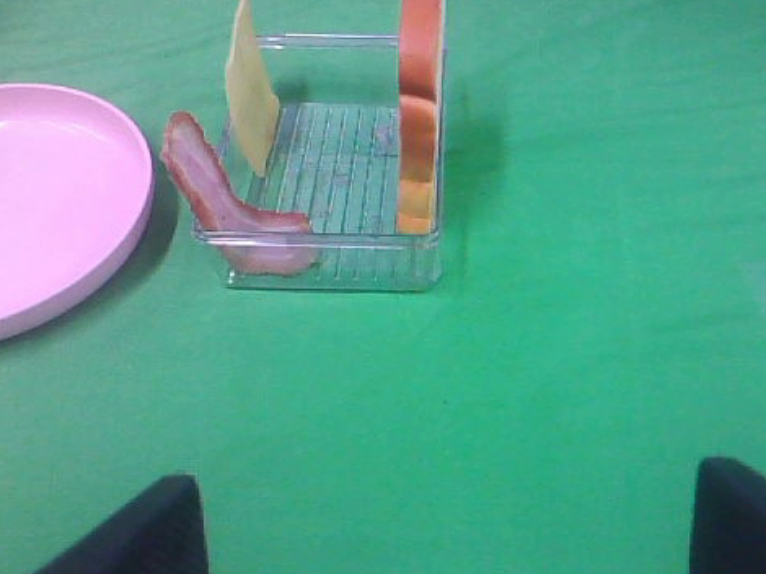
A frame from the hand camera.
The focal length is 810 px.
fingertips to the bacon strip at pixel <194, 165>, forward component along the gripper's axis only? 33.6 centimeters.
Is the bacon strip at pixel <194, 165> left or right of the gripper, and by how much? Left 12.3 centimeters.
